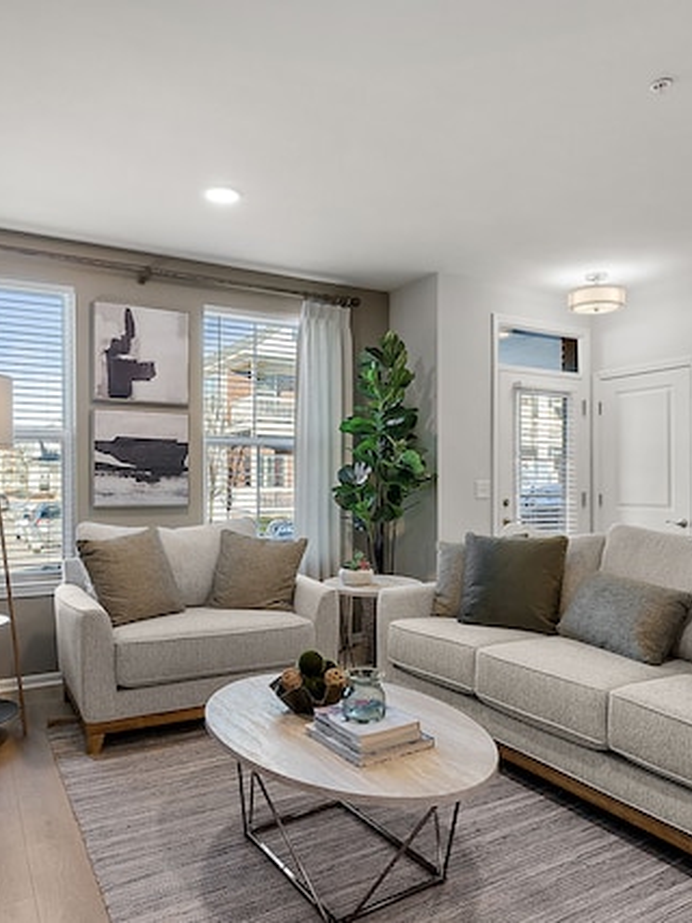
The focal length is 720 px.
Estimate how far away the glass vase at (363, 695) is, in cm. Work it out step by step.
Edge pixels: (363, 666), (363, 724)
True size ≈ 16.9 cm
Size in the image = 724 − 666 = 58 px
Distance from the camera = focal length × true size ÷ size in the image = 720 × 16.9 ÷ 58 = 209.8 cm
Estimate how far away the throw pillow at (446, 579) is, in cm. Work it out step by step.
Edge pixels: (452, 541), (445, 617)
True size ≈ 37.0 cm
Size in the image = √((452 − 445)² + (617 − 541)²) = 76 px
Distance from the camera = focal length × true size ÷ size in the image = 720 × 37.0 ÷ 76 = 350.5 cm
